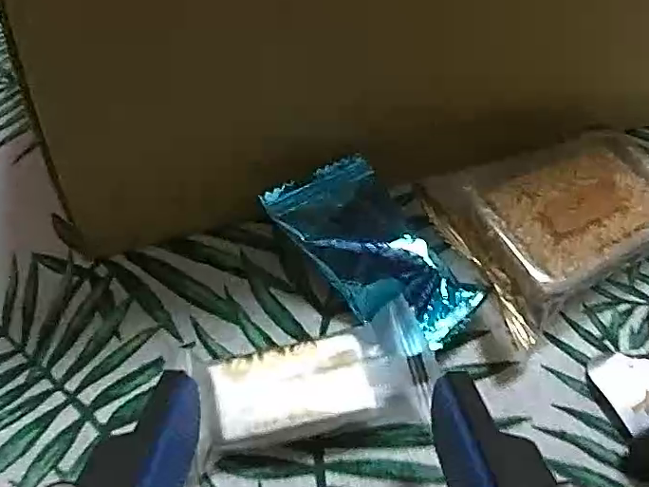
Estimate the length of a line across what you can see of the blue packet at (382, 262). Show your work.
Physical size ≈ 6.0 cm
Opposite edges: (308, 180), (449, 336)
Size in the image = √((449 - 308)² + (336 - 180)²) = 210 px
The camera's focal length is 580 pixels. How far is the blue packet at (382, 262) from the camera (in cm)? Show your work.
Distance = focal length × physical size / size in the image = 580 × 6.0 / 210 = 16.6 cm
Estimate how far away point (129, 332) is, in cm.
16.1
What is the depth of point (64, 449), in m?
0.135
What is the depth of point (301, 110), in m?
0.160
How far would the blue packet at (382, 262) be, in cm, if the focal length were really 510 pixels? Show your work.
Distance = focal length × physical size / size in the image = 510 × 6.0 / 210 = 14.6 cm
